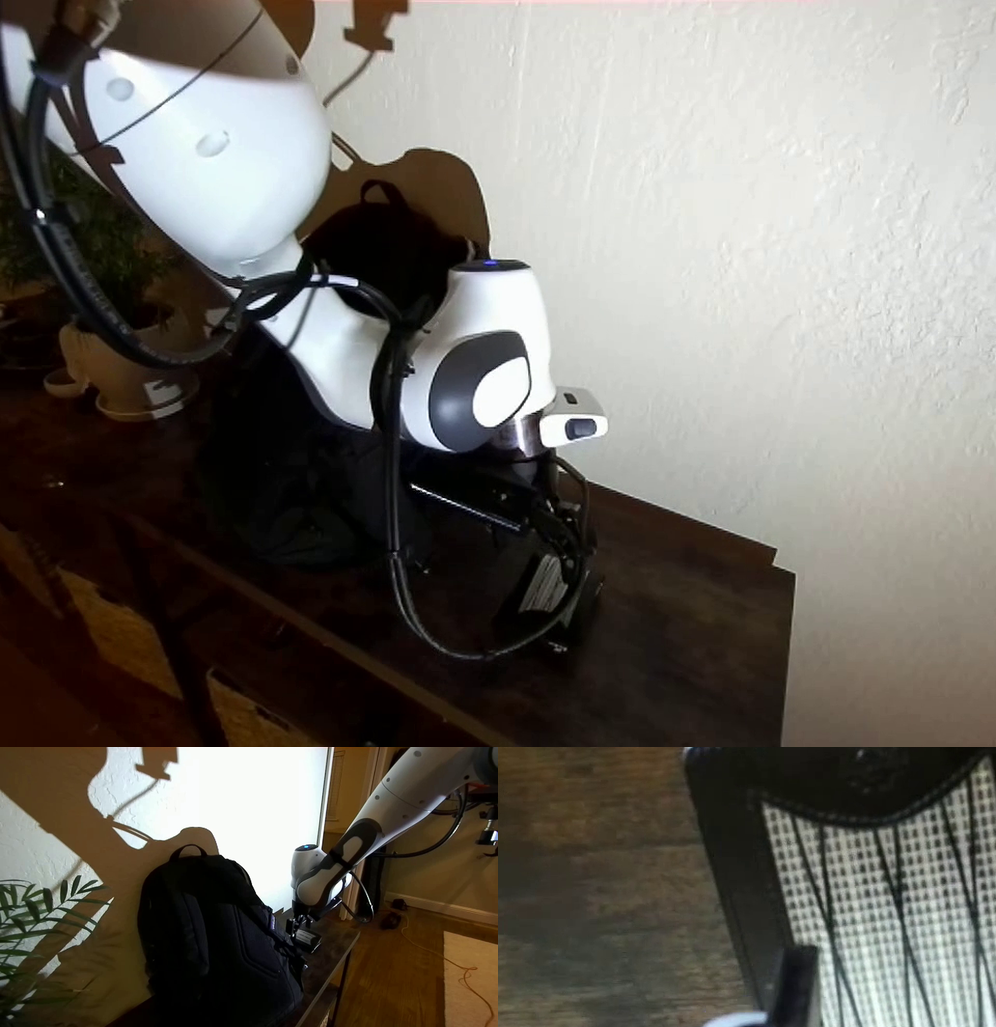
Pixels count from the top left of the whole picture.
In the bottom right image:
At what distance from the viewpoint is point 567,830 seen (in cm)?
23.8

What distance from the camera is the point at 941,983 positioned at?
0.182 metres

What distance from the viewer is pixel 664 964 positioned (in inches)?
9.68

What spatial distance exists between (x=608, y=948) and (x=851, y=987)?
96 millimetres

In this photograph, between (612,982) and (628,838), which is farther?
(612,982)

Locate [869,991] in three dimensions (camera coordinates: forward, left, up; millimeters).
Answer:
(188, -33, -28)

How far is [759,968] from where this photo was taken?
0.633 ft

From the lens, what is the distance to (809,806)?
175 millimetres

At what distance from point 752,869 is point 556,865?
0.280 ft

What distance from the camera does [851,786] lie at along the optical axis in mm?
171

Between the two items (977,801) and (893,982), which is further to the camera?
(893,982)

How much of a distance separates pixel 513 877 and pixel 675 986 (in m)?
0.063

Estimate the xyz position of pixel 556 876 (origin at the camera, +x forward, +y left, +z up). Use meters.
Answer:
(0.246, 0.060, 0.003)

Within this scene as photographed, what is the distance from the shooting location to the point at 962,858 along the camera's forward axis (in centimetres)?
16.9

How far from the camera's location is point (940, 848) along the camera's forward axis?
0.169 m

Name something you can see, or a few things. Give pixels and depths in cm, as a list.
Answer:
- pale woven panel (908, 931): 17.9 cm

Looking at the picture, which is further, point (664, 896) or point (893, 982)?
point (664, 896)
